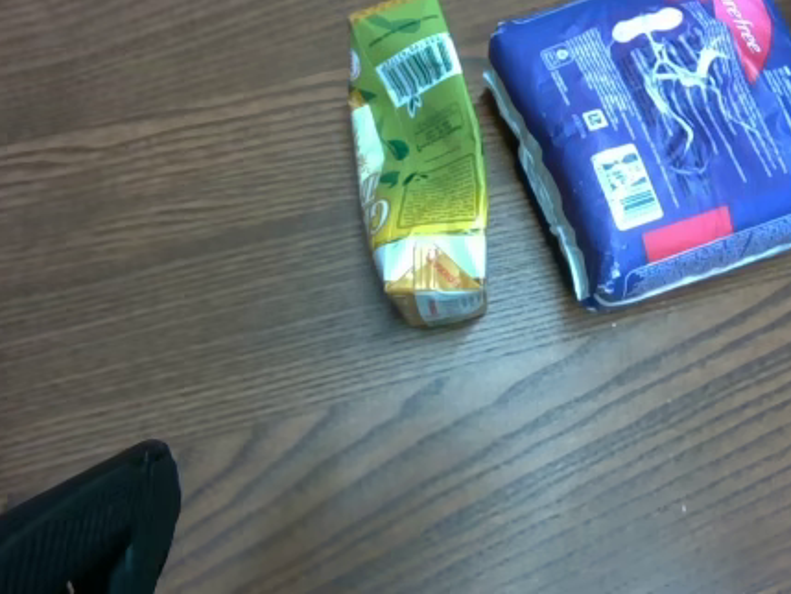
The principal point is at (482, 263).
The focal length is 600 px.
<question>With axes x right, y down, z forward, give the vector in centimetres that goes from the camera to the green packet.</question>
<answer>(-2.6, -5.5, 24.0)</answer>
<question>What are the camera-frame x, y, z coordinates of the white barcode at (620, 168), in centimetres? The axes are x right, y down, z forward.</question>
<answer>(5.5, -3.7, 23.6)</answer>
